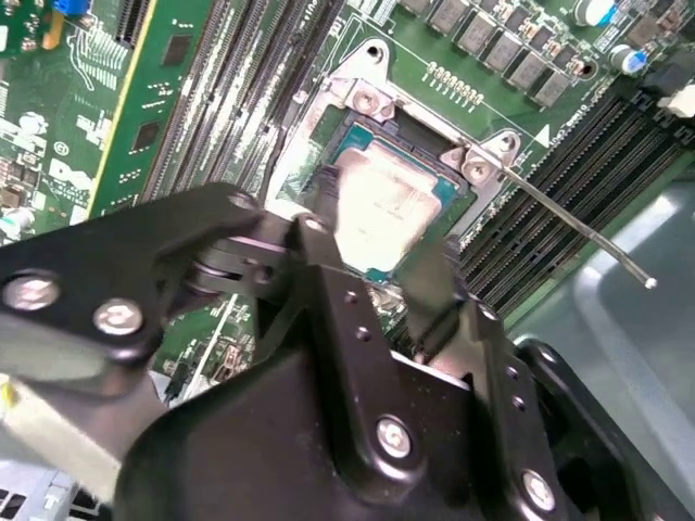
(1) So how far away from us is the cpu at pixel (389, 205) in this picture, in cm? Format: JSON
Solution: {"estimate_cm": 15.9}
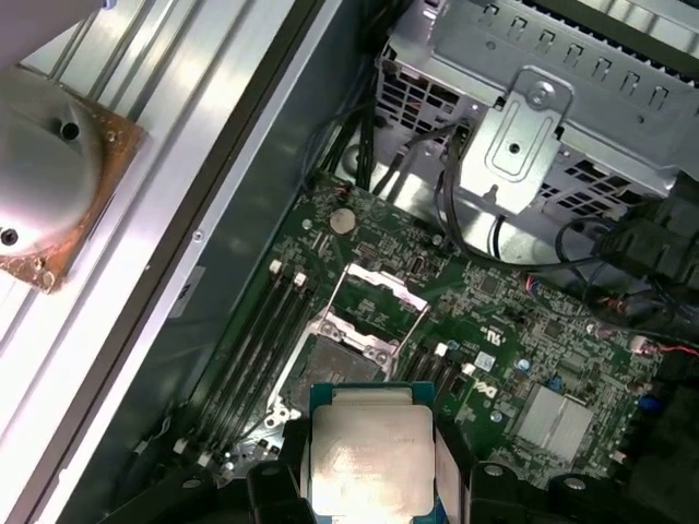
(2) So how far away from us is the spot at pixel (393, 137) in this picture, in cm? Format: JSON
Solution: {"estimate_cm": 36.1}
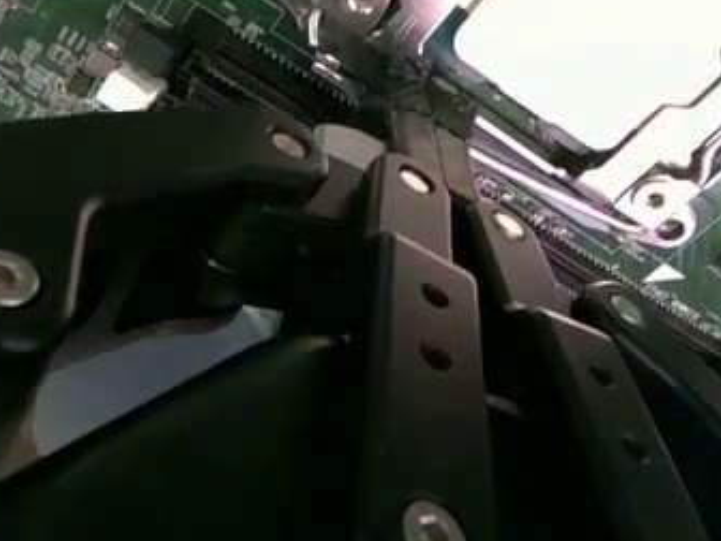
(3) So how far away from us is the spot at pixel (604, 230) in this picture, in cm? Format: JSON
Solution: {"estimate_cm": 17.6}
